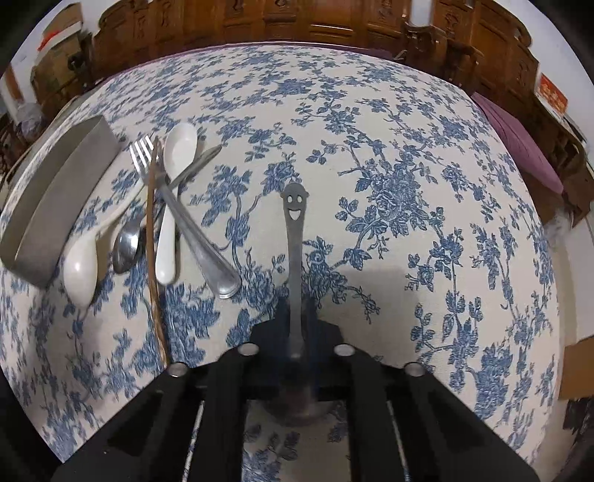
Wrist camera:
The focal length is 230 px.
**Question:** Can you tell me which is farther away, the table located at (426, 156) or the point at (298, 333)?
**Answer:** That's the table located at (426, 156).

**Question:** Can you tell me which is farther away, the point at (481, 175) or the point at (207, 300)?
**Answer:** That's the point at (481, 175).

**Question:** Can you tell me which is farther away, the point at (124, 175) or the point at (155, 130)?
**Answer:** That's the point at (155, 130).

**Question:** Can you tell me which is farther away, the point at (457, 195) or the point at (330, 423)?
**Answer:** That's the point at (457, 195).

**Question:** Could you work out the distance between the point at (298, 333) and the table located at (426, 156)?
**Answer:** Estimated: 212 mm.

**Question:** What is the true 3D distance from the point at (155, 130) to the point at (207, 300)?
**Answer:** About 229 mm, straight-line.

